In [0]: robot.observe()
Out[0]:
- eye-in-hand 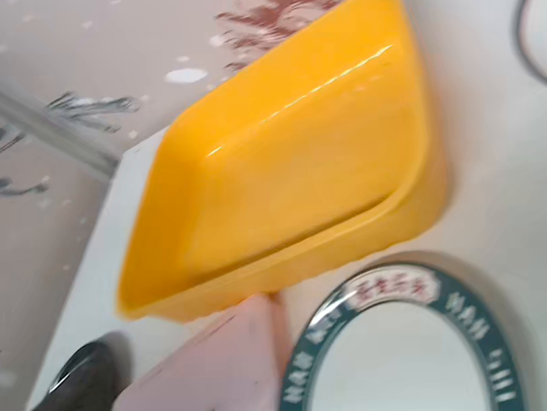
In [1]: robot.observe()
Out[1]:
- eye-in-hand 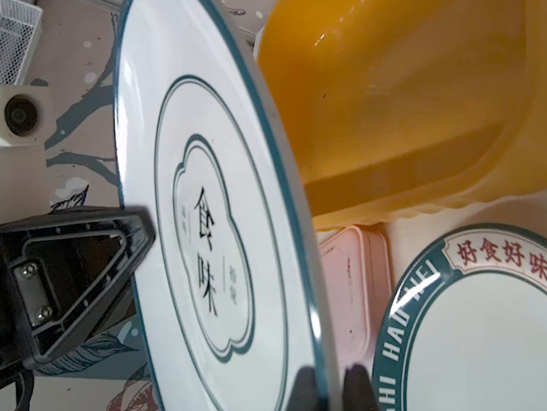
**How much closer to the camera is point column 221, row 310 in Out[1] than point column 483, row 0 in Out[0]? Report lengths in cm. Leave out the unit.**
22.5

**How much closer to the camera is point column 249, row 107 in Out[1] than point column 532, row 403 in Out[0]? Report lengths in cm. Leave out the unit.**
16.9

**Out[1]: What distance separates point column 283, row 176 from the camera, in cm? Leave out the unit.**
8.2

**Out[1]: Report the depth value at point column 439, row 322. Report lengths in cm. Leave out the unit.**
27.8

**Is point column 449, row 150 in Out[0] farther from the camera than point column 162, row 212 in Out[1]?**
Yes.

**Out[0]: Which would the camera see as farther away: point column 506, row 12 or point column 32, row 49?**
point column 32, row 49

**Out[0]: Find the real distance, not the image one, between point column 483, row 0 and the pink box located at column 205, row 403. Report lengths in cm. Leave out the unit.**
41.5

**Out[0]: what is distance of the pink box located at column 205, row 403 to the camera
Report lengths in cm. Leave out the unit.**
39.8

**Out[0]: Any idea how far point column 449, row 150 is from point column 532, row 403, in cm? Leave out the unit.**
17.9

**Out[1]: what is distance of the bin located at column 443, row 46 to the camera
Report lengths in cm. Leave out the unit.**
30.9

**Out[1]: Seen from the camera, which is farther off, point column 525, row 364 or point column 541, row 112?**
point column 525, row 364

